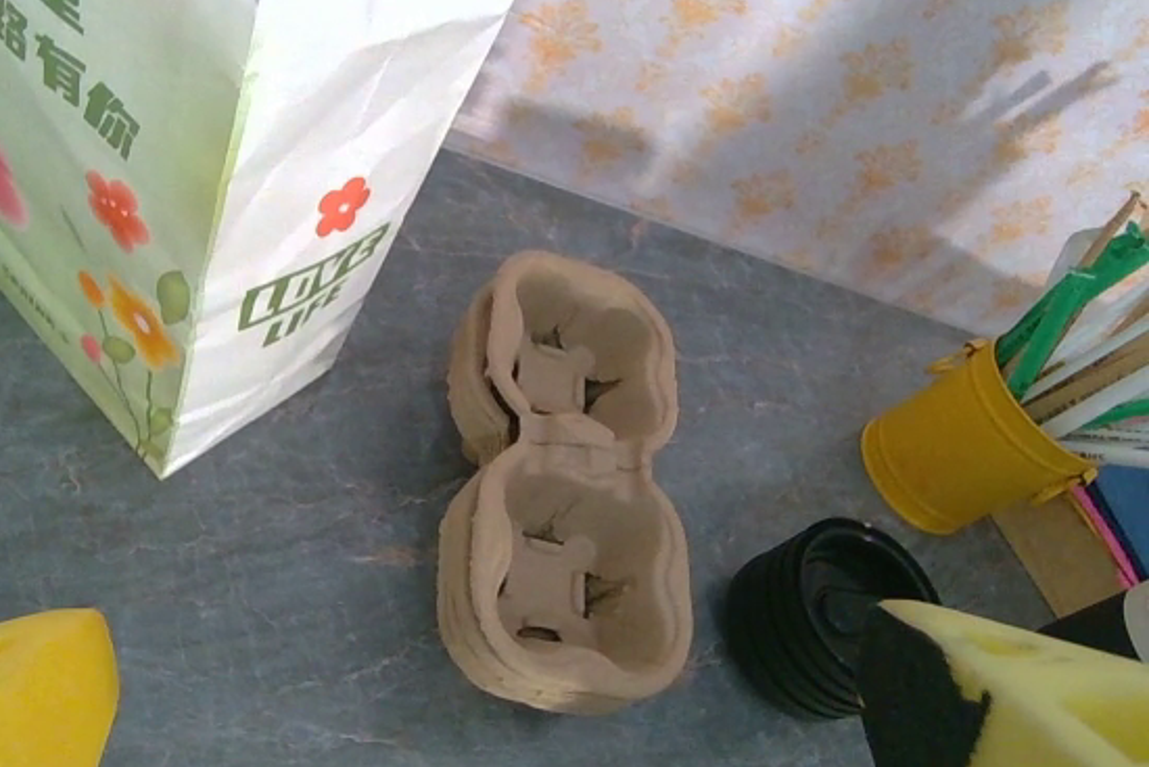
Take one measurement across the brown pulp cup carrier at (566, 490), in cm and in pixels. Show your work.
Actual span: about 21.4 cm
Opposite edges: (566, 258), (566, 711)
Span in pixels = 711 - 258 = 453 px
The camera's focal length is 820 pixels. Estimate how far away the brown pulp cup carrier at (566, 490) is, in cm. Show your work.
Depth = focal length * actual span / span in pixels = 820 * 21.4 / 453 = 38.7 cm
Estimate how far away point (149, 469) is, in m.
0.380
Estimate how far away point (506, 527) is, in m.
0.344
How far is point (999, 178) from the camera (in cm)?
64.4
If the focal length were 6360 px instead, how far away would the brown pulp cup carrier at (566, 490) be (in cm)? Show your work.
Depth = focal length * actual span / span in pixels = 6360 * 21.4 / 453 = 300.5 cm
